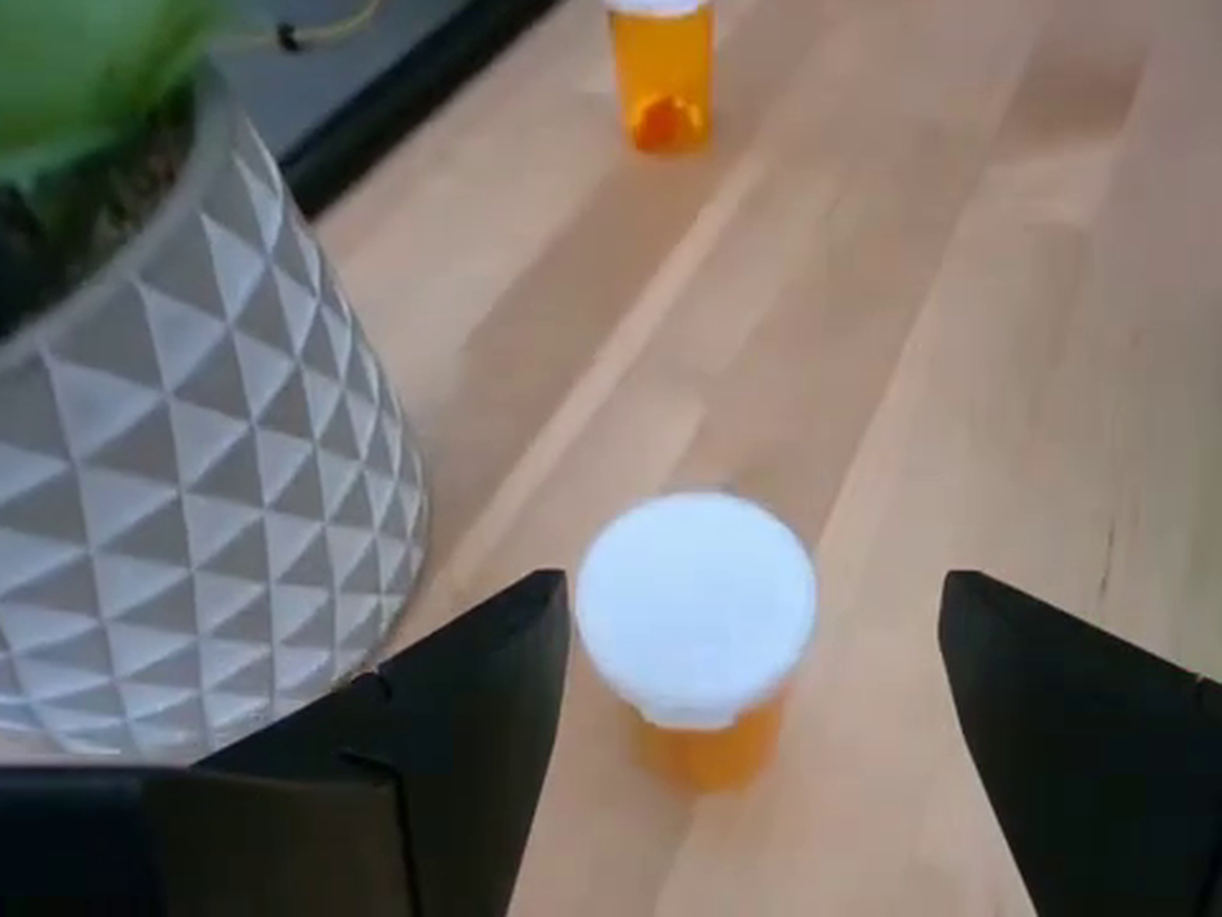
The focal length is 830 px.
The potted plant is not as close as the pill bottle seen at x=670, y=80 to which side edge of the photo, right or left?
right

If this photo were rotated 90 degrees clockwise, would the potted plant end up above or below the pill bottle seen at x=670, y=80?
above

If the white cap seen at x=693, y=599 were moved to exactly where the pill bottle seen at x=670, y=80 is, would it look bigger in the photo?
no

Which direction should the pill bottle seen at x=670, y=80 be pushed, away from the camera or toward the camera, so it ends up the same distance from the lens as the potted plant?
toward the camera

